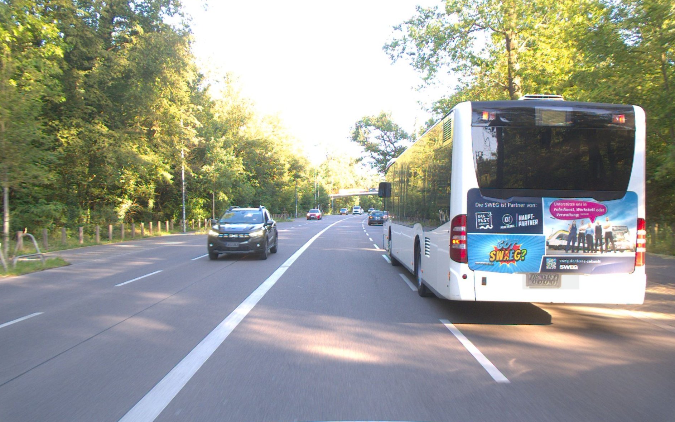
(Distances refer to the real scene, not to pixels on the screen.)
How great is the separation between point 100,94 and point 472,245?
29.5 meters

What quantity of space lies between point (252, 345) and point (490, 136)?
361 cm

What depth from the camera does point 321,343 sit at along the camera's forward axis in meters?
6.92

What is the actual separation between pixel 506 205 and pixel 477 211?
341mm

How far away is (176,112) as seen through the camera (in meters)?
36.0

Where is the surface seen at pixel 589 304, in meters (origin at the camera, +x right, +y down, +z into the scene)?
(2.88, 1.02, 6.57)

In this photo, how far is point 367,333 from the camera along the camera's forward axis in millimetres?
7398

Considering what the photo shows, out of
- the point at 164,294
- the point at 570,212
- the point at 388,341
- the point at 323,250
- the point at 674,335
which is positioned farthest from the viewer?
the point at 323,250

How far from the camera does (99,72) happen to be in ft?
93.0

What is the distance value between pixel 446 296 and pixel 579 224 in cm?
219

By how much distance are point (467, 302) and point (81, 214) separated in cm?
2702

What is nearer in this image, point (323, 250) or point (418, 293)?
point (418, 293)

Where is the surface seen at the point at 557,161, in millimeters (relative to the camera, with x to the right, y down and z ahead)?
(2494, -535, 6554)

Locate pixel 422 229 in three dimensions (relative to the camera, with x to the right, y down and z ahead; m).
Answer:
(1.53, 0.32, 10.34)

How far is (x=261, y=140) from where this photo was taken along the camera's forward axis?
69.1 m

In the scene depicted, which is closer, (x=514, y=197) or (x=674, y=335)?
(x=514, y=197)

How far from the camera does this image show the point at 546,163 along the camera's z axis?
21.5ft

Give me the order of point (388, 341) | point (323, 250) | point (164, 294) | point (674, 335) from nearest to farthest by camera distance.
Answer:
point (388, 341) → point (674, 335) → point (164, 294) → point (323, 250)

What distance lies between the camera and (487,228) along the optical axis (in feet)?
21.7

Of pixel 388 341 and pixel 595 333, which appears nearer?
pixel 388 341

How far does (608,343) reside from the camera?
274 inches

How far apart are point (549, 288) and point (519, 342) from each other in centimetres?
81

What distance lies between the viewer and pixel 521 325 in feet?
26.6
